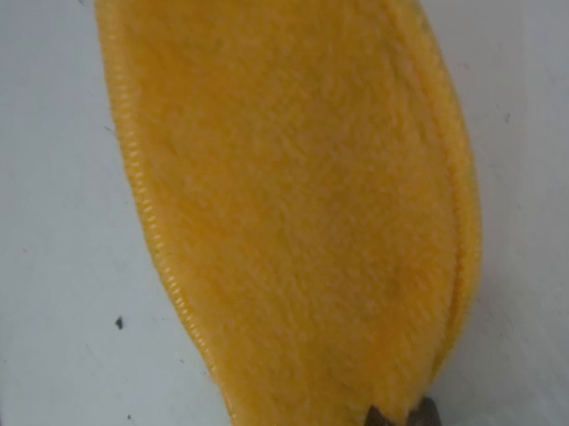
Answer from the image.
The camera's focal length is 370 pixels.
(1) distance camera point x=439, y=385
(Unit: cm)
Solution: In this image, the depth of point x=439, y=385 is roughly 8.8 centimeters.
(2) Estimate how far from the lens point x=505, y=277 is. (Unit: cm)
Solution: The camera sees point x=505, y=277 at a depth of 7.6 centimeters.
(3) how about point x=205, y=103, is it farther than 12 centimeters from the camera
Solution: No
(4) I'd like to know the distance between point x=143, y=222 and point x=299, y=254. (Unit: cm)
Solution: Measured in 3D, the distance from point x=143, y=222 to point x=299, y=254 is 4.5 centimeters.
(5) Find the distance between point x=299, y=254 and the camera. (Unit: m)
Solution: In camera coordinates, point x=299, y=254 has a depth of 0.090 meters.
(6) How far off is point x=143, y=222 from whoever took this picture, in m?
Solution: Along the camera's viewing axis, point x=143, y=222 is 0.110 meters out.
